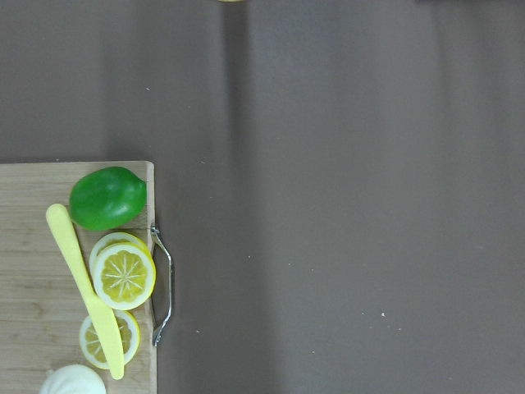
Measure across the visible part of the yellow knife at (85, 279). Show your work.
True size ≈ 16.8 cm
Edges: (54, 204), (123, 370)
Size in pixels = √((123 − 54)² + (370 − 204)²) = 180 px
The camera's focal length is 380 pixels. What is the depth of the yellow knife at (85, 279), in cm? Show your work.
Distance = focal length × true size ÷ size in pixels = 380 × 16.8 ÷ 180 = 35.5 cm
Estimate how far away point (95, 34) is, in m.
0.383
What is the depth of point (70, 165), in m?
0.366
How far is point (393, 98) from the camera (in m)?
0.356
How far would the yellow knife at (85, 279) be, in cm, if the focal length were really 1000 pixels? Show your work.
Distance = focal length × true size ÷ size in pixels = 1000 × 16.8 ÷ 180 = 93.3 cm
